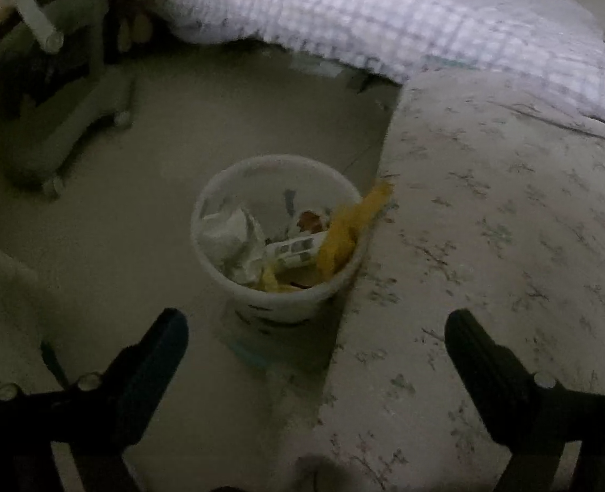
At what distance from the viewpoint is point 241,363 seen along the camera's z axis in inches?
20.84

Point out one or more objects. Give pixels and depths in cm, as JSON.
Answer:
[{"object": "flowered cloth", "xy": [516, 262], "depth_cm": 28.1}, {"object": "grey wheeled stand", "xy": [76, 120], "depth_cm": 77.6}, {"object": "yellow wrapper", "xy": [350, 229], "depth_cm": 31.3}, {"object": "white trash bin", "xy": [276, 229], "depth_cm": 46.4}, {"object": "checked white quilt", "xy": [382, 10], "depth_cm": 54.2}]

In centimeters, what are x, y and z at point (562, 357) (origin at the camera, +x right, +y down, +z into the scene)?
(23.9, 11.0, 22.2)

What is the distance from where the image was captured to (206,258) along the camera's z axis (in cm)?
29.9

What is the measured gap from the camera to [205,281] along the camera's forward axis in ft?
2.028

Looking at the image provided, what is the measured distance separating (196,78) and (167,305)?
2.816ft

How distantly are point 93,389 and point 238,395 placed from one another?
0.482 metres

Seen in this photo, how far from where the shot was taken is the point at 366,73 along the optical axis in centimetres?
99.0

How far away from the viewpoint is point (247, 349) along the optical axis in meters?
0.423

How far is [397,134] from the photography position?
0.398 meters

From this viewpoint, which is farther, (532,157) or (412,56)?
(412,56)

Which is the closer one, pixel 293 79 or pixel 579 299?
pixel 579 299

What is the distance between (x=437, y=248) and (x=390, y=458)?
19.3 cm

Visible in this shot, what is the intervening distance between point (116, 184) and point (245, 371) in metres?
0.586

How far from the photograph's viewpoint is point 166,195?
736 mm

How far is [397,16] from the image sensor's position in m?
0.531

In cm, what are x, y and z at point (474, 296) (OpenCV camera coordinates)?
(15.2, 4.7, 26.3)

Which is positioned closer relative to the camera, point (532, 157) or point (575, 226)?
point (575, 226)
